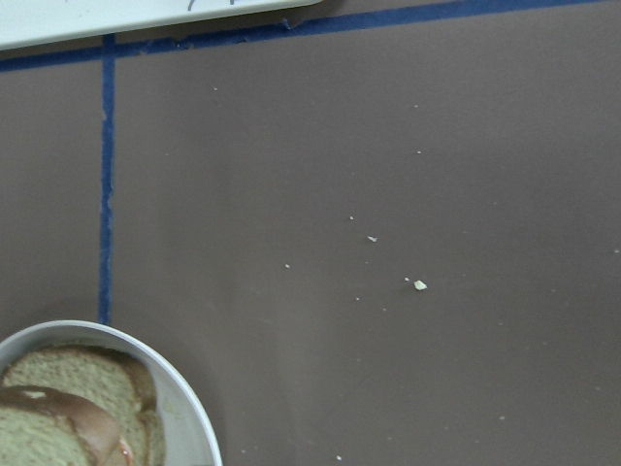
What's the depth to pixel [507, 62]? 25.7 cm
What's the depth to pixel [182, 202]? 29.8 cm
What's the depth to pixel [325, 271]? 27.7 cm
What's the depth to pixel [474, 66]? 26.1 cm
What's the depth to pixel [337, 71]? 27.8 cm
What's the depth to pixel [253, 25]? 29.0 cm
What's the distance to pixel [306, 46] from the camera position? 28.3 cm
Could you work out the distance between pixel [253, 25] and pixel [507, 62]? 15.8 cm
